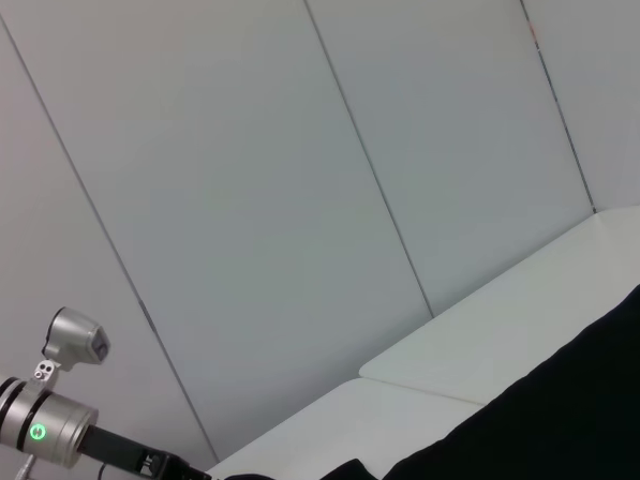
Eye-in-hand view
Question: Give me the range from the camera to the spot at pixel <478, 88>. Report lengths in cm. Digits only.
Answer: 107.9

Question: What's the distance from my viewpoint to the spot at pixel <184, 86>, in cm? Digits only.
Answer: 88.6

Question: What is the depth value of the spot at pixel <182, 102>, in cm? Digits only.
Answer: 88.6

Question: Quick check: how far is the spot at pixel <182, 102> from the spot at pixel <605, 284>, in cm? Digits only.
Answer: 61.4

Question: How far does the spot at pixel <210, 314> lie from the point of view of this shot, in cm? Digits only.
Answer: 90.9

Question: How far back from the lens is the spot at pixel <605, 284>, in cm? Digits only.
Answer: 86.0

